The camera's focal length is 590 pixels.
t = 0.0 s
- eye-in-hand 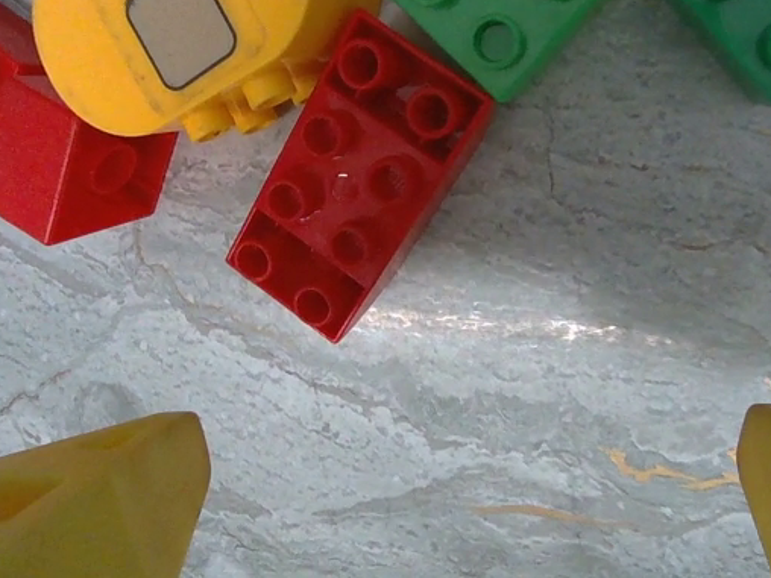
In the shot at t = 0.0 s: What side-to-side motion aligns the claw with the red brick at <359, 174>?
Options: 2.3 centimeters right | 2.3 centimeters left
2.3 centimeters left
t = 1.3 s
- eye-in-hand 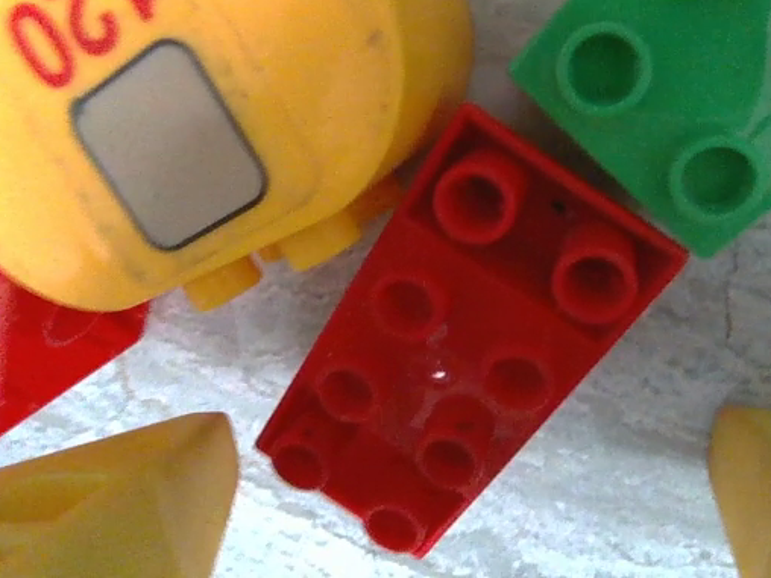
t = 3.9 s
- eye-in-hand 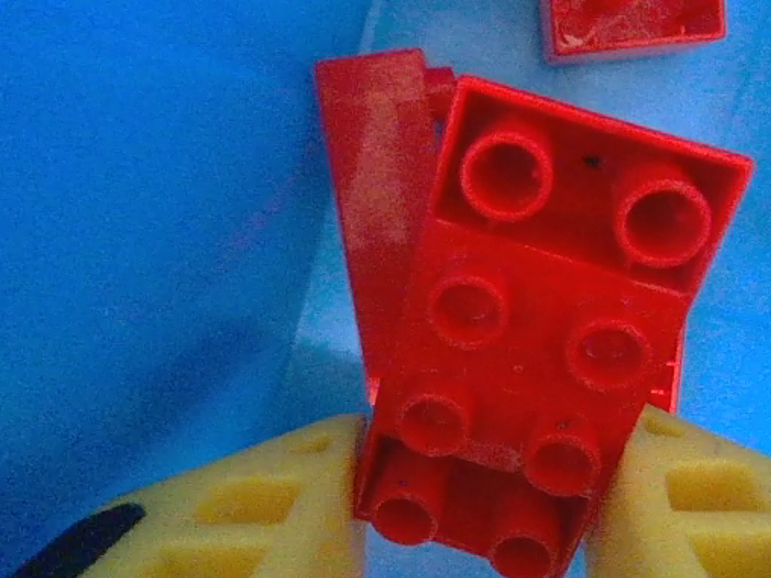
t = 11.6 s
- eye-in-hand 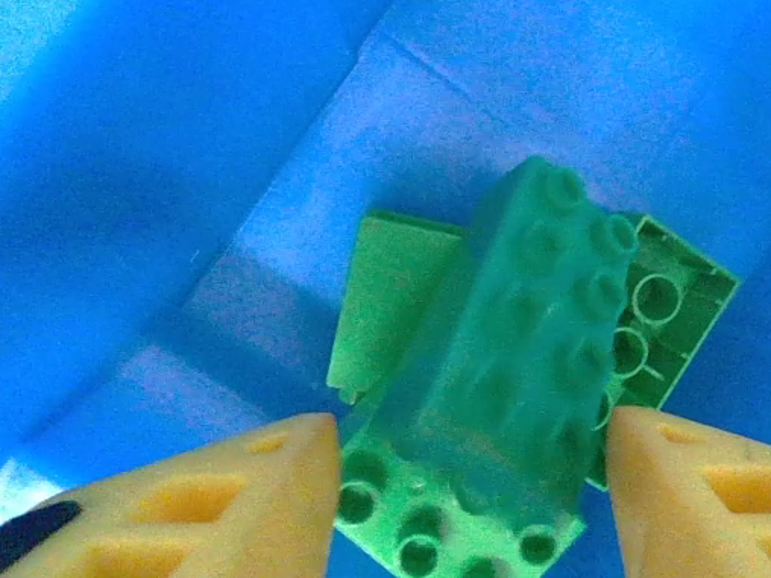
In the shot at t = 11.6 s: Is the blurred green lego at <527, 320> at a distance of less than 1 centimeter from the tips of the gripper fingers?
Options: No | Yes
No
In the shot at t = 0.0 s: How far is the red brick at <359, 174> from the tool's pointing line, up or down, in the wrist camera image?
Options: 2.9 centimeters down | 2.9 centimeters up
2.9 centimeters up
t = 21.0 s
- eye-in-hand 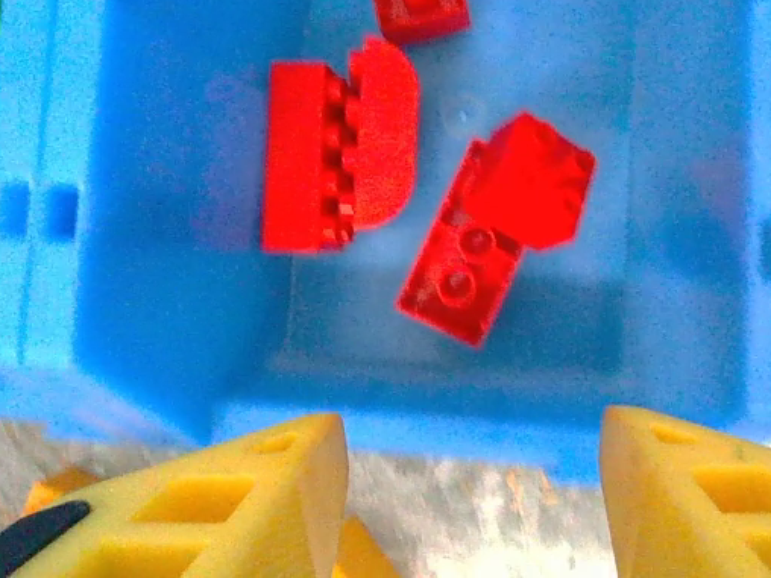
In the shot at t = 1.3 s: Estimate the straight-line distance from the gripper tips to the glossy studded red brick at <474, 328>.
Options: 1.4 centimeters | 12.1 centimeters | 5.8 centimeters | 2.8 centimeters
2.8 centimeters
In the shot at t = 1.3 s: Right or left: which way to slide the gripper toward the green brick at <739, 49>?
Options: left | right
right
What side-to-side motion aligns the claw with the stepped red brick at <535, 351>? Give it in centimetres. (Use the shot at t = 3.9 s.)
0.7 centimeters right
